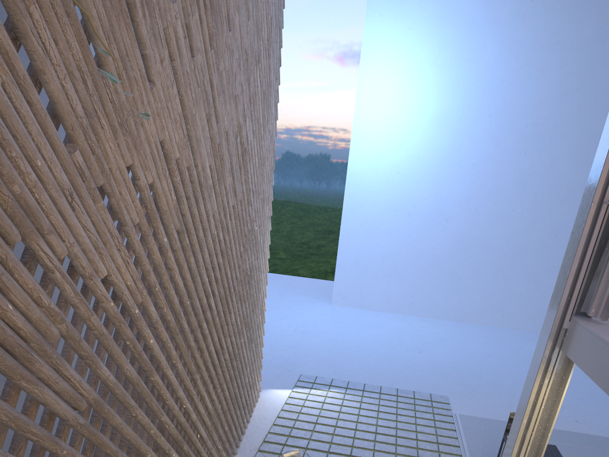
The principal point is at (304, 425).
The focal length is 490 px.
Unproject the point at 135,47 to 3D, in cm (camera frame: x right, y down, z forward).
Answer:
(-42, -94, 122)

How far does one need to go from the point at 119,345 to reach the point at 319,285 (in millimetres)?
9257

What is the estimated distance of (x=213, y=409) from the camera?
2920 mm

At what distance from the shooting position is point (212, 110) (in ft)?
6.41

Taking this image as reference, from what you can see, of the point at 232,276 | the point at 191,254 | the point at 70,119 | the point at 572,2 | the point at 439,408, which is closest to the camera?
the point at 70,119

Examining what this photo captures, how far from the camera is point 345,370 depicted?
219 inches

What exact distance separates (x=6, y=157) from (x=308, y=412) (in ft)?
12.0

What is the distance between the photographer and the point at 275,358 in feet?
18.8

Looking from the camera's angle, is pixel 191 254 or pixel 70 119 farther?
pixel 191 254

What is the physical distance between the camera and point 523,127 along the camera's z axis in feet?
23.4

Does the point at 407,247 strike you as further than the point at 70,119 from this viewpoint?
Yes

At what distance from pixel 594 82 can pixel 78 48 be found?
8.33 m

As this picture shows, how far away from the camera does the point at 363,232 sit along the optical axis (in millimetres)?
8090

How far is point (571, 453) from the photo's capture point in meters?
4.16

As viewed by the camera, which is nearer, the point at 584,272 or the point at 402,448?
the point at 584,272

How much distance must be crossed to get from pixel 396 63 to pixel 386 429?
237 inches

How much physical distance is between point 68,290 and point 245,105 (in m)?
2.06

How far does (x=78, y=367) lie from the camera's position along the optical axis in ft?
4.14

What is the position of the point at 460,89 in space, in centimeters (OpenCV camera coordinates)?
(225, -485, 707)

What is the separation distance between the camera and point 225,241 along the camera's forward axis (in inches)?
98.2

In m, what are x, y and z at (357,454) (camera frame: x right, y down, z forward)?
(0.41, 0.22, 3.79)

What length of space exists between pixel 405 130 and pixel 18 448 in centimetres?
808

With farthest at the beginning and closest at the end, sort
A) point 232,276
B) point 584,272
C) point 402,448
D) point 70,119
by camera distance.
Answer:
1. point 402,448
2. point 232,276
3. point 584,272
4. point 70,119
